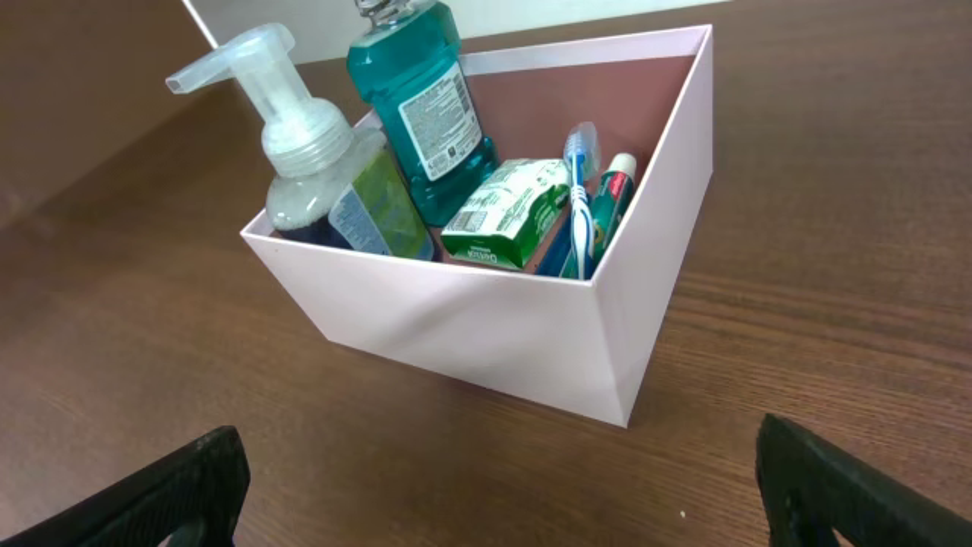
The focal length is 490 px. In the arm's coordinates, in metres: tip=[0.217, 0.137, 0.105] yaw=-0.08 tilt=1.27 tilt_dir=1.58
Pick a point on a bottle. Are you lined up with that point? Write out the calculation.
Bottle: pixel (403, 58)
Where the gripper would land if lowered straight down: below the picture
Offset right in the picture: about -0.048 m
Offset up in the picture: about 0.250 m
Picture right, in the arm's axes = (cos(yaw), sin(yaw)) = (cos(-0.08), sin(-0.08)) = (0.997, -0.080)
Picture up, in the arm's axes = (-sin(yaw), cos(yaw)) = (0.080, 0.997)
Move = offset right * picture right + offset up * picture up = -0.048 * (0.997, -0.080) + 0.250 * (0.080, 0.997) = (-0.028, 0.253) m
Target = tip + move = (0.217, 0.137) + (-0.028, 0.253) = (0.189, 0.390) m
Length of the move = sqrt((-0.028)^2 + 0.253^2) = 0.255 m
Lined up (within 0.02 m)? 0.255 >= 0.02, so no
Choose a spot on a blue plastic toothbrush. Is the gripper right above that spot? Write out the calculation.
Blue plastic toothbrush: pixel (582, 149)
Where the gripper would land if lowered straight down: below the picture
Offset right in the picture: about 0.042 m
Offset up in the picture: about 0.233 m
Picture right, in the arm's axes = (cos(yaw), sin(yaw)) = (cos(-0.08), sin(-0.08)) = (0.997, -0.080)
Picture up, in the arm's axes = (-sin(yaw), cos(yaw)) = (0.080, 0.997)
Move = offset right * picture right + offset up * picture up = 0.042 * (0.997, -0.080) + 0.233 * (0.080, 0.997) = (0.061, 0.229) m
Target = tip + move = (0.217, 0.137) + (0.061, 0.229) = (0.278, 0.366) m
Length of the move = sqrt(0.061^2 + 0.229^2) = 0.237 m
Lined up (within 0.02 m)? 0.237 >= 0.02, so no
